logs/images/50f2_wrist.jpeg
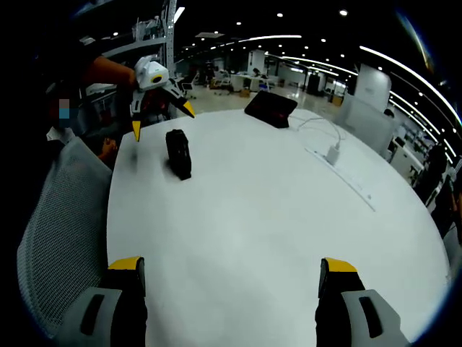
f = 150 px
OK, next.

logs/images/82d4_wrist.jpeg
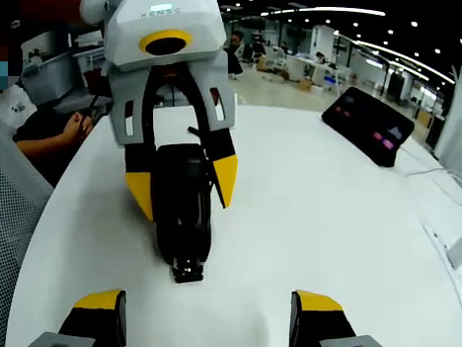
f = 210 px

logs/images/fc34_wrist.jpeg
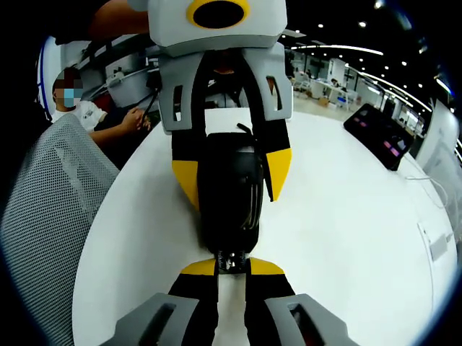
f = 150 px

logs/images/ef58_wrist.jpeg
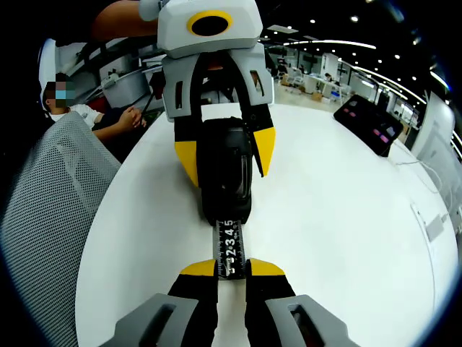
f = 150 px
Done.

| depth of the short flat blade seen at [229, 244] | 0.128 meters |
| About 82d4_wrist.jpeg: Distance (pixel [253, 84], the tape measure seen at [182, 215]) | 3.590 meters |
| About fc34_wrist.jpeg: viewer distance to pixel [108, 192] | 0.195 meters |
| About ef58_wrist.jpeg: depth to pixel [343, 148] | 0.256 meters |
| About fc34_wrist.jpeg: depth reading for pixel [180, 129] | 0.104 meters |
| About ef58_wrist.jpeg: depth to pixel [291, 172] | 0.206 meters |
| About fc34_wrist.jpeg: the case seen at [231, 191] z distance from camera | 0.095 meters |
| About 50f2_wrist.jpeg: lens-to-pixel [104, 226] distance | 0.243 meters |
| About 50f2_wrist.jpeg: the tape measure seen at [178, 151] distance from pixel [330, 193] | 0.357 meters |
